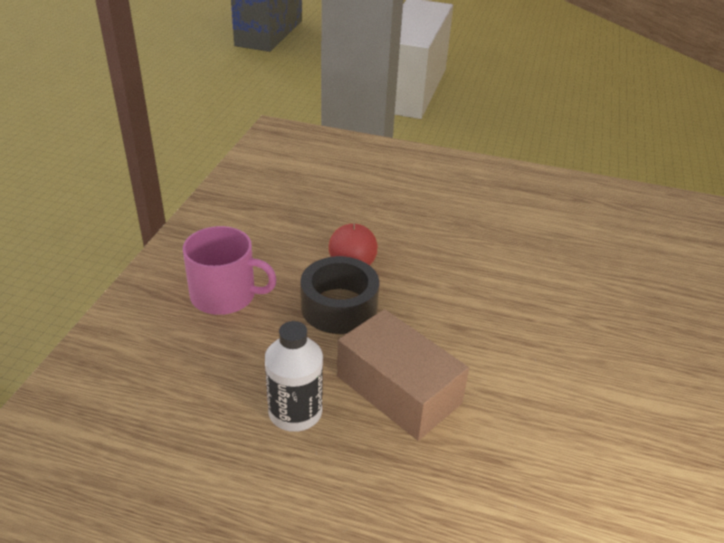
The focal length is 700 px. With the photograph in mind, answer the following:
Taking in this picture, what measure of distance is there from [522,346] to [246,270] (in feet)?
1.235

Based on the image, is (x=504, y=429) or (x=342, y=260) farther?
(x=342, y=260)

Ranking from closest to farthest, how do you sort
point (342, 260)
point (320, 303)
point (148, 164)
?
point (320, 303) < point (342, 260) < point (148, 164)

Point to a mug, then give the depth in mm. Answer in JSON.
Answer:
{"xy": [225, 280], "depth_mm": 907}

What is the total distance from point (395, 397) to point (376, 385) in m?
0.030

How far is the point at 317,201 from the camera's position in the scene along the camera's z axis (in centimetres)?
116.1

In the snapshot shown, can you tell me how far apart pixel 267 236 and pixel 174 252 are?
0.463ft

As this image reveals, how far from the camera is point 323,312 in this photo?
903 mm

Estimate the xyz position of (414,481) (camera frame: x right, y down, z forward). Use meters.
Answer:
(0.056, 0.225, 0.754)

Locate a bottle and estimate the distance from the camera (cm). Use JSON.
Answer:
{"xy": [294, 378], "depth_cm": 74.2}

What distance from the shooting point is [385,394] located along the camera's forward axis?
799 mm

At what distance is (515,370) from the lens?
88.5 centimetres

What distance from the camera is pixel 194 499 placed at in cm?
72.6

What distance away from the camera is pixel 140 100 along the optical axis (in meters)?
1.979

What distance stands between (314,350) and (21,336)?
5.235ft

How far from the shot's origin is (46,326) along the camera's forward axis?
2.077 meters

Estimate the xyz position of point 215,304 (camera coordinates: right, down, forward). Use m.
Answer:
(-0.194, 0.044, 0.930)

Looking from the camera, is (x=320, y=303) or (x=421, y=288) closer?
(x=320, y=303)

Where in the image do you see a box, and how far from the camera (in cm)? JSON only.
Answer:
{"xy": [402, 373], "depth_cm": 78.6}

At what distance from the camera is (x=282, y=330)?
73.9 centimetres
